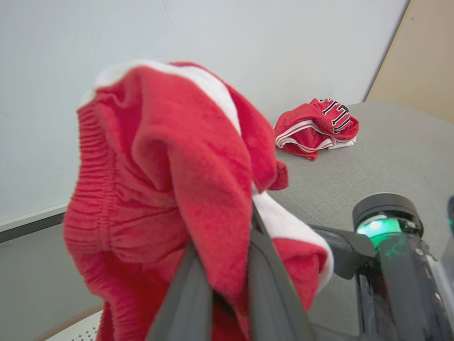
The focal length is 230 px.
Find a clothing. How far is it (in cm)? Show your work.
Location: (316, 127)
Edges: (306, 103), (323, 149)
Span in pixels = sqrt((323 - 306)^2 + (149 - 103)^2) = 49 px
Actual span: about 11.2 cm
Depth = focal length * actual span / span in pixels = 230 * 11.2 / 49 = 52.6 cm
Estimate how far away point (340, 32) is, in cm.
104.1
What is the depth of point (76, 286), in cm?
58.5
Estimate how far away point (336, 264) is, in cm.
13.3
